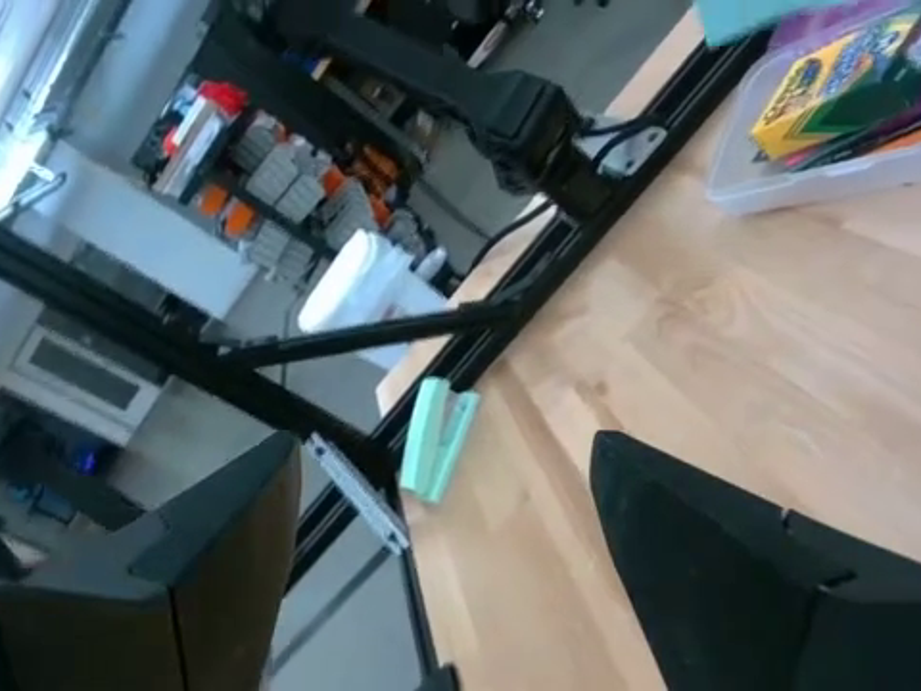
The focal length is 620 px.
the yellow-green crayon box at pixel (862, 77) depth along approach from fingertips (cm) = 31.5
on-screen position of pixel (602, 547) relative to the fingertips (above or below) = below
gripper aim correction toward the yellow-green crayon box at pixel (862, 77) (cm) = right by 28.1, up by 7.9
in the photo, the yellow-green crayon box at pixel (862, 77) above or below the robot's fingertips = above
